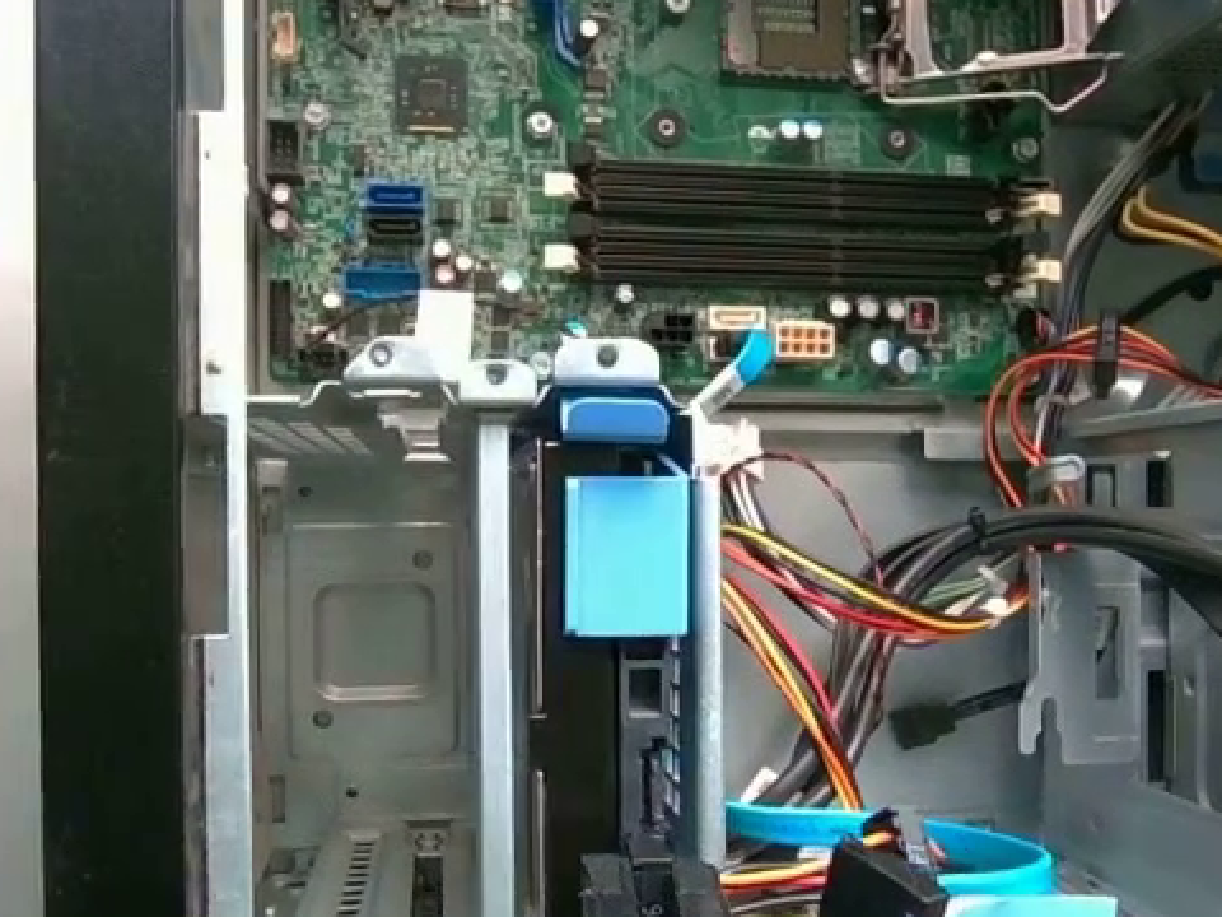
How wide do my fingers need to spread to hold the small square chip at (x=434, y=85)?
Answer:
2.1 cm
